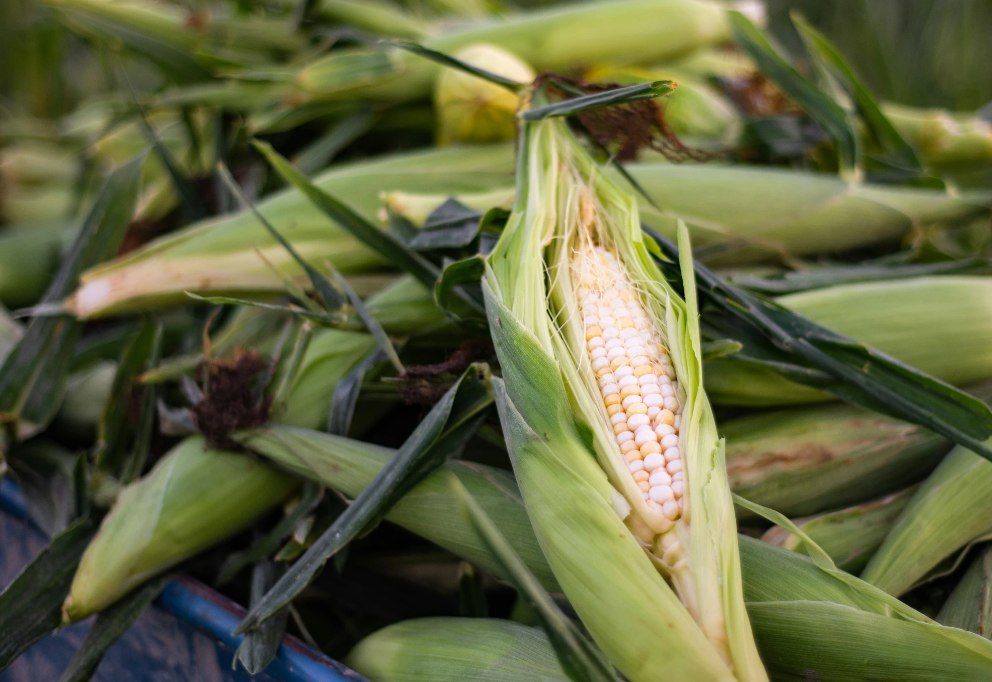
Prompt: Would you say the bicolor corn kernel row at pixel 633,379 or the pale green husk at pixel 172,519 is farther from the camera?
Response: The pale green husk

